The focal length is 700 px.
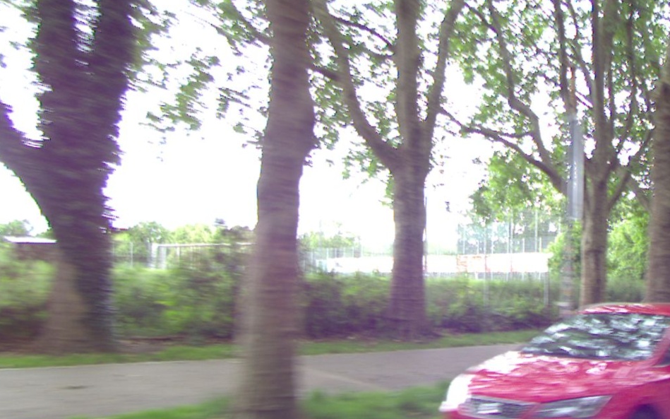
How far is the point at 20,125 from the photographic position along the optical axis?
1267 cm

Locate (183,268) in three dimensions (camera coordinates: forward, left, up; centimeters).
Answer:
(1486, 302, -118)

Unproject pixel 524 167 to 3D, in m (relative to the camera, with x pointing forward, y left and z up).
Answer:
(24.62, -6.78, 1.47)

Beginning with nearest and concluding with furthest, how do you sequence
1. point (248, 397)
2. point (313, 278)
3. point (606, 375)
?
point (606, 375)
point (248, 397)
point (313, 278)

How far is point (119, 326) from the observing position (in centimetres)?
1542

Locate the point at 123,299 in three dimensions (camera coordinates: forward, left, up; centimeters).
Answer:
(1456, 411, -174)

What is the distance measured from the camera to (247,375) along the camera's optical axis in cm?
696

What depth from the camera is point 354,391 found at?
896 centimetres

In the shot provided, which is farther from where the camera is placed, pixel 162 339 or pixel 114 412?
pixel 162 339

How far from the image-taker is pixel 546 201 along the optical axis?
7656 centimetres

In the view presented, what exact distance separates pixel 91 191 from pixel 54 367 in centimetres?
307

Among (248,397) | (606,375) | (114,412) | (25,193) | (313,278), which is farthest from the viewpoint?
(313,278)

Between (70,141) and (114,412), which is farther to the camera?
(70,141)

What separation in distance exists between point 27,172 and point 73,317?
243cm

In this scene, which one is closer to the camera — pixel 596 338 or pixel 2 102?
pixel 596 338

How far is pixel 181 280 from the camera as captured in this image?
15.3 meters

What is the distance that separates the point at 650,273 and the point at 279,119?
23.6 ft

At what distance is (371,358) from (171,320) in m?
4.49

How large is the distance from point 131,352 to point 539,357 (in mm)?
8783

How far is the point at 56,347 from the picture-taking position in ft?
41.5

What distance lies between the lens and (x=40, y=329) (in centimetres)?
1354

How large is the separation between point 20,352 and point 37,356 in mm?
690

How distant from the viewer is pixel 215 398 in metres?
7.74
